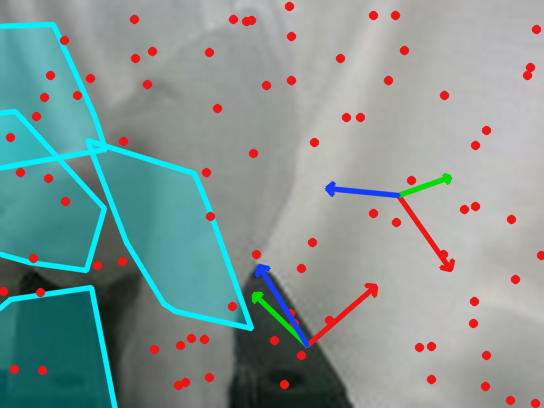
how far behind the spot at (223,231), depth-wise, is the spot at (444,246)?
4.2 centimeters more distance.
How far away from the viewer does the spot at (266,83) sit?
Depth: 11.9 centimeters.
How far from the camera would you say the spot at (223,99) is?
Roughly 10.8 centimeters.
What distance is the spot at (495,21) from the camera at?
Roughly 16.4 centimeters from the viewpoint.
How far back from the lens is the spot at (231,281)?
Approximately 9.4 centimeters.
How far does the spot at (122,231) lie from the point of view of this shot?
Roughly 9.6 centimeters from the viewpoint.
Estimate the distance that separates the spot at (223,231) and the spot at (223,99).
Close to 2.0 centimeters.
